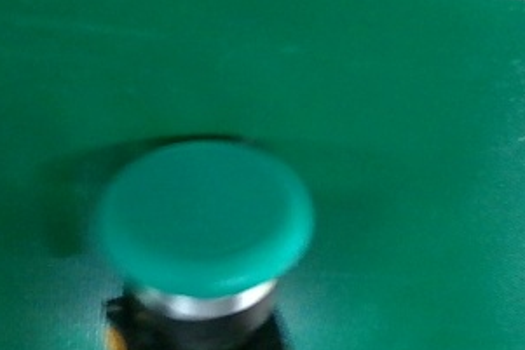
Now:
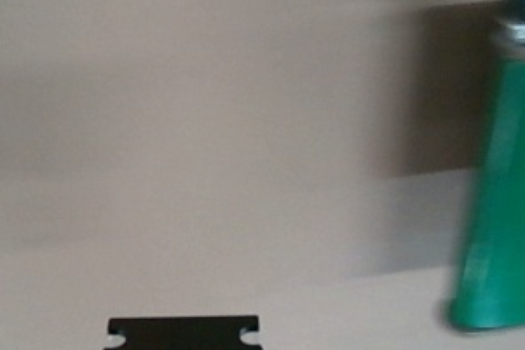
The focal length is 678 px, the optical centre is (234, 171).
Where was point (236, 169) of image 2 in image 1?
out of view
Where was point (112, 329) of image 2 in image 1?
out of view
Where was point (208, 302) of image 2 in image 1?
out of view
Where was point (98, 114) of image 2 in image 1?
out of view
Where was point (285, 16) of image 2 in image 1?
out of view
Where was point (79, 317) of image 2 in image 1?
out of view
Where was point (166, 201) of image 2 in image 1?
out of view
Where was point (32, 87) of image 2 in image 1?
out of view
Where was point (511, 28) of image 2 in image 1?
out of view
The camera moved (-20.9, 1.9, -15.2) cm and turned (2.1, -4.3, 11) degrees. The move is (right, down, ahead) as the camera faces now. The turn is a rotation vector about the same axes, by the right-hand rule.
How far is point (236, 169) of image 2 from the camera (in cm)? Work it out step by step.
In image 1: out of view, so can't triangulate
Estimated depth ≈ 34.2 cm
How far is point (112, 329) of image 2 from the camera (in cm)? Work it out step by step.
In image 1: out of view, so can't triangulate
Estimated depth ≈ 14.3 cm
